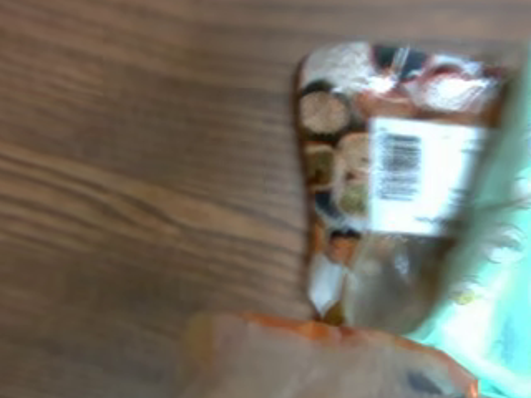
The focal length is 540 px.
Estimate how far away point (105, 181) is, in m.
0.207
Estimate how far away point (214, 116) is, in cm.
20.6
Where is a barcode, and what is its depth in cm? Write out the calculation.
Location: (402, 146)
Opposite edges: (399, 199), (402, 134)
Size in pixels = √((402 − 399)² + (199 − 134)²) = 65 px
Actual size ≈ 2.2 cm
Distance from the camera = focal length × actual size / size in pixels = 540 × 2.2 / 65 = 18.3 cm
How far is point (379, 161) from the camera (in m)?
0.186
